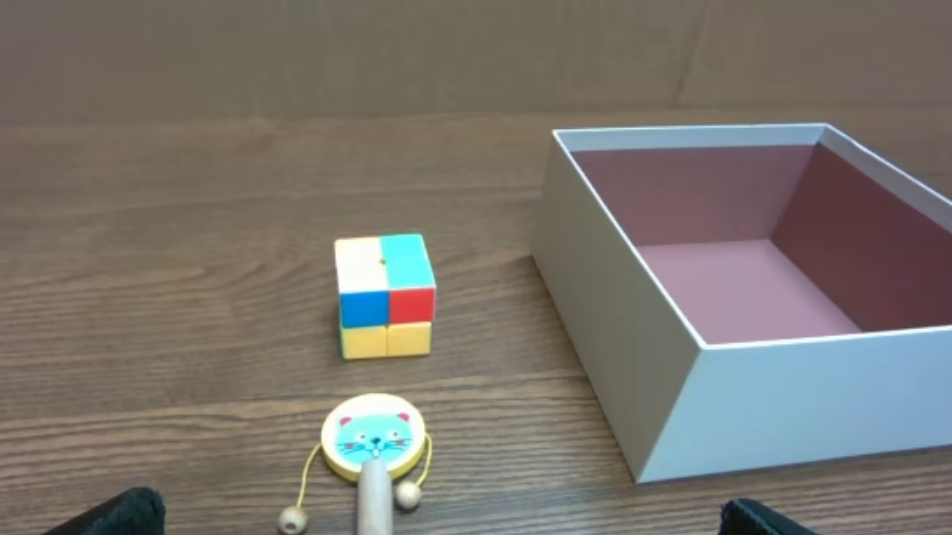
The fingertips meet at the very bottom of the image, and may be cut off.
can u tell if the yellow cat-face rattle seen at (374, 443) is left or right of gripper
left

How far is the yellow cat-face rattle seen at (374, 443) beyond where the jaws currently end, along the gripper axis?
roughly 14.2 centimeters

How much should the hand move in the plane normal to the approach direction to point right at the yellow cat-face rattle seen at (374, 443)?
3.1 centimeters left, then 9.8 centimeters down

